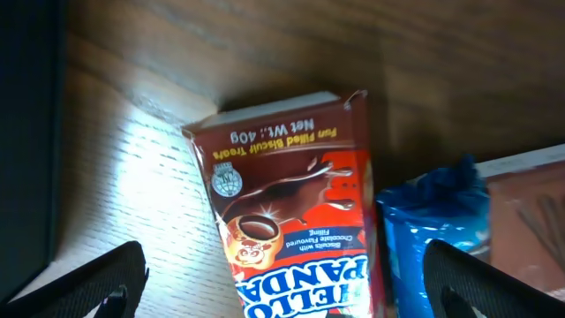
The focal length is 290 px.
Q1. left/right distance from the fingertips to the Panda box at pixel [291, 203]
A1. Best guess: 0.004 m to the right.

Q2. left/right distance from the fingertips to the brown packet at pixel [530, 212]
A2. Best guess: 0.111 m to the right.

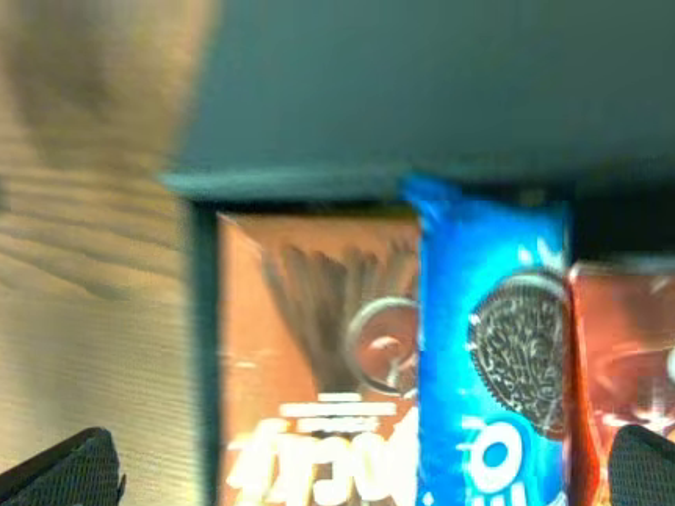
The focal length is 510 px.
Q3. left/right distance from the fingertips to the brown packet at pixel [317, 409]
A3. Best guess: 0.014 m to the left.

